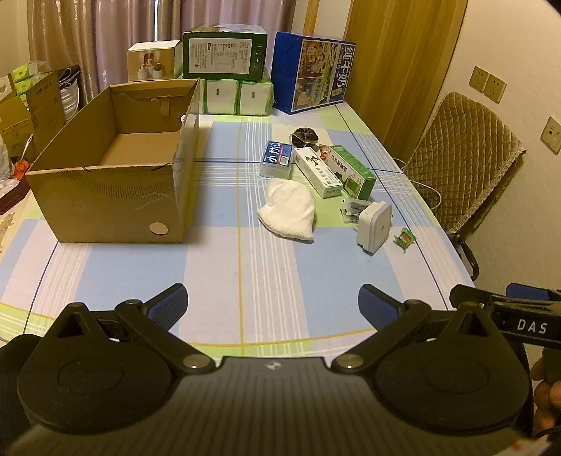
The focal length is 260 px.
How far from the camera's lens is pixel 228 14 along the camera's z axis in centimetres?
117.0

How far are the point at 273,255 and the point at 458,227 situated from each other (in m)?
0.796

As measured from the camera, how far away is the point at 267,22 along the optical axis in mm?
1284

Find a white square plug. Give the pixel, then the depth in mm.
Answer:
[374,226], 353 mm

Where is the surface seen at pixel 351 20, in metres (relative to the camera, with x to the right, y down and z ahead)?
(0.263, -0.691, 0.666)

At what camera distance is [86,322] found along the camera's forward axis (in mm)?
64

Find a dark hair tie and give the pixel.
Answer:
(304,135)

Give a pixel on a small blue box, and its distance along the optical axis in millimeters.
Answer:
(277, 163), 472 millimeters

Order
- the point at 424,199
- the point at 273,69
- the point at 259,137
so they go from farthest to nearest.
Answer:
the point at 424,199 > the point at 273,69 > the point at 259,137

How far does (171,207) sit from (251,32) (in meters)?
0.509

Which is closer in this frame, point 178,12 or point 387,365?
point 387,365

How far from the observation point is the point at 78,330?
0.067 metres

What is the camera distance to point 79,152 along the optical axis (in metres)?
0.365

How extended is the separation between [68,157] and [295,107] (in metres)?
0.590

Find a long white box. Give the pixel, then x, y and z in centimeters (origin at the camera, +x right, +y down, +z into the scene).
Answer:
(317, 172), at (8.1, -9.4, 47.6)

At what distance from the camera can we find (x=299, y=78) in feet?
2.069

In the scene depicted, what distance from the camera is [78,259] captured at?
0.300 meters

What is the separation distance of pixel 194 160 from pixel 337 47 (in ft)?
1.833

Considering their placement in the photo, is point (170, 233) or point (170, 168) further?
point (170, 233)

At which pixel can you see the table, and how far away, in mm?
(217, 274), 328 mm

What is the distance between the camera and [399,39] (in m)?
0.717

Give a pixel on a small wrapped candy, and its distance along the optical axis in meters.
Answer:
(405, 239), 0.399 meters

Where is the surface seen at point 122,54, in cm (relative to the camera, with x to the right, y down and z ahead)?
(-98.5, -109.6, 123.5)
